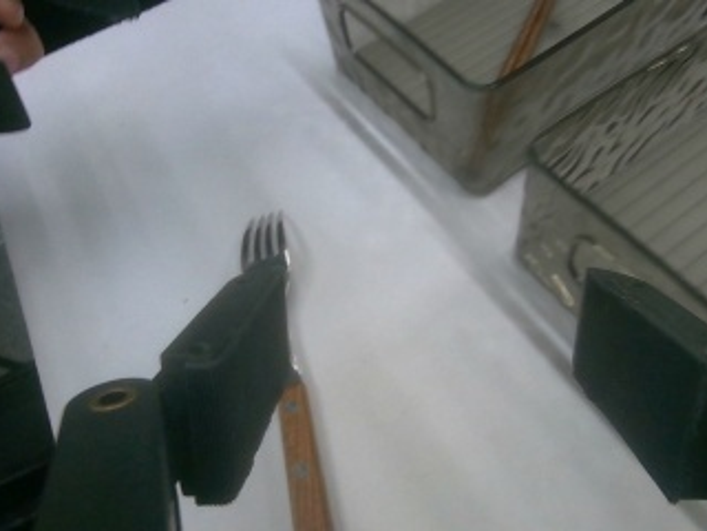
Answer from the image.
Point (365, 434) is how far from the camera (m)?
0.211
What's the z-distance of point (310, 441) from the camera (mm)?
204
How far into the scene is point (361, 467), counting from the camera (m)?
0.205
